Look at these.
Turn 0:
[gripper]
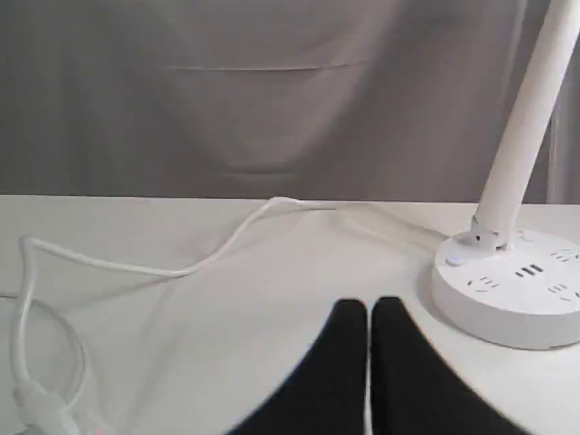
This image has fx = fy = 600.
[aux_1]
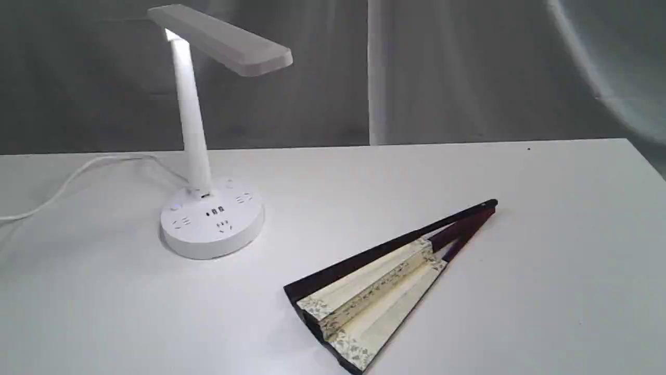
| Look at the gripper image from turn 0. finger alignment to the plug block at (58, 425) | left: 15 cm, then down: 15 cm |
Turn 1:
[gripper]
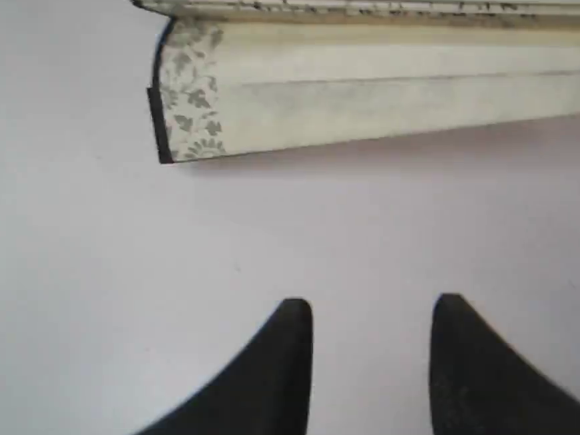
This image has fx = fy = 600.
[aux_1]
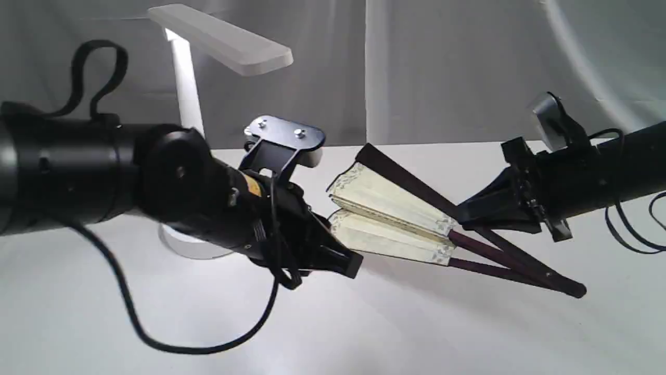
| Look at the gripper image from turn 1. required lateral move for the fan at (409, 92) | right |
